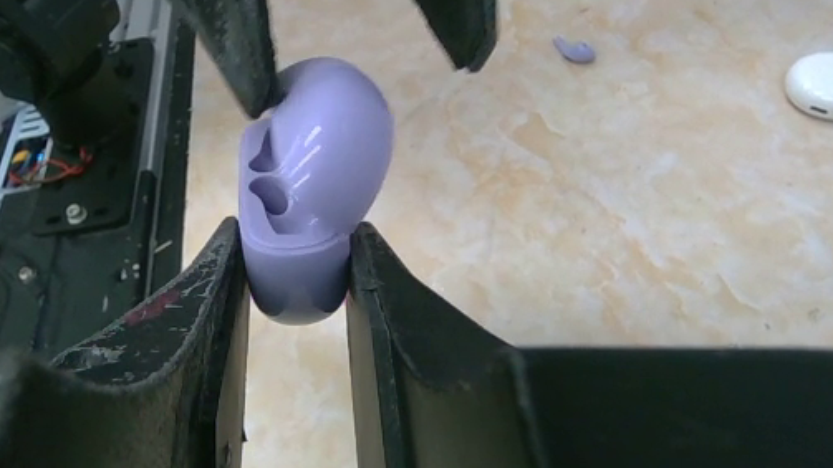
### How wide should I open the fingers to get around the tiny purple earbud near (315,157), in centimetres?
Just about 2.7cm.

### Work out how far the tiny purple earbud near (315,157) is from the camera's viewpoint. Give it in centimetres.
I'd estimate 11.9cm.

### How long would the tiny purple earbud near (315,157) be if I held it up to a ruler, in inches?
close to 2.0in

